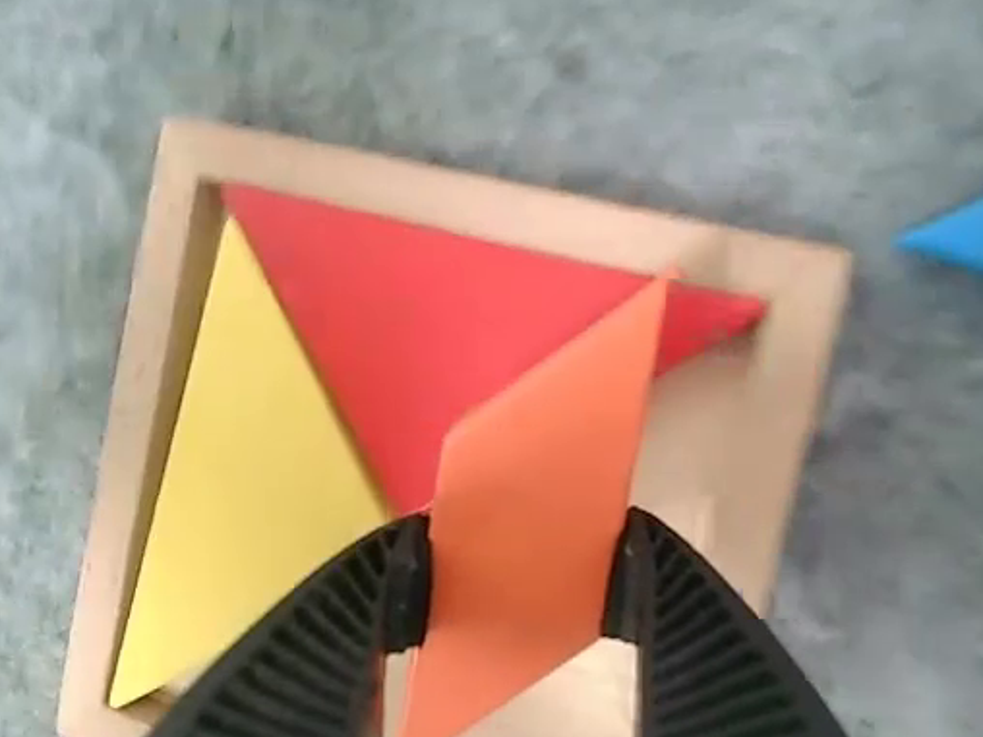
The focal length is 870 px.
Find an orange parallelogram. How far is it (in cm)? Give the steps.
Location: (523, 519)
Edge pixels: (430, 504), (615, 541)
Span in pixels = sqrt((615 - 430)^2 + (541 - 504)^2) = 189 px
Real span: about 2.5 cm
Distance from the camera = focal length * real span / span in pixels = 870 * 2.5 / 189 = 11.5 cm
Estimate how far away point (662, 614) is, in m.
0.10
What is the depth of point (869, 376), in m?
0.14
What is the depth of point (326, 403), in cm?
15.1
